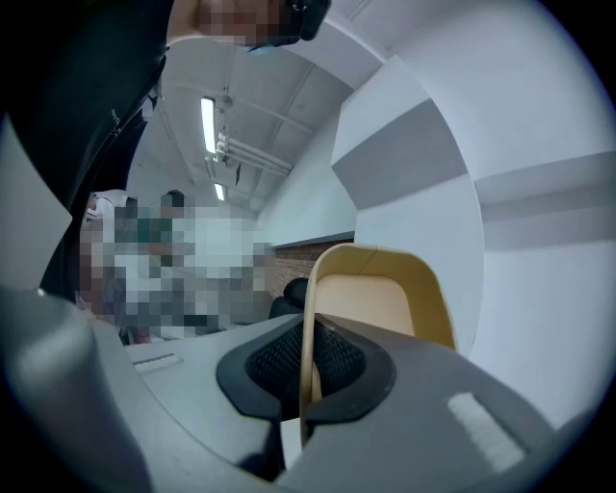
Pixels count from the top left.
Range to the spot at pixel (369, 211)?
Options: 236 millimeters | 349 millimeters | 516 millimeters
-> 516 millimeters
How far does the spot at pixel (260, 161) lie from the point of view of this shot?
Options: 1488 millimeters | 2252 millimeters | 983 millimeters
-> 2252 millimeters
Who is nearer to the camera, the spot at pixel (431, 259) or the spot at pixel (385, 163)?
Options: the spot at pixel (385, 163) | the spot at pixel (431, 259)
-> the spot at pixel (431, 259)
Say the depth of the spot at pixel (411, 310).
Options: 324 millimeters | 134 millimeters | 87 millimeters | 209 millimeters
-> 134 millimeters
